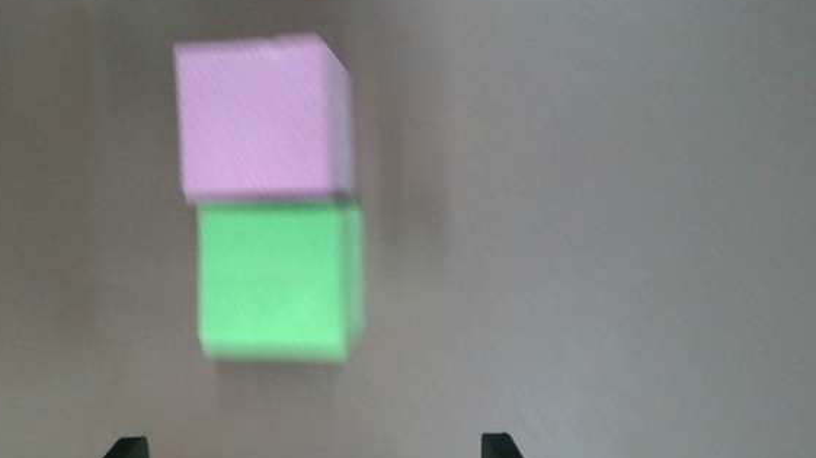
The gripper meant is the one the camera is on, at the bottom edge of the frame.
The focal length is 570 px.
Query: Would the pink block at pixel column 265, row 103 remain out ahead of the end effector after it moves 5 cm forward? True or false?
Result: True
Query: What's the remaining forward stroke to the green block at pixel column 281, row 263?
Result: 6.9 cm
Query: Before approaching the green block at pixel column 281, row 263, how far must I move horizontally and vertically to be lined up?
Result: Left: 1.8 cm / up: 4.1 cm
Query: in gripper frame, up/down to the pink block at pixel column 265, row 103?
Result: Up: 10.4 cm
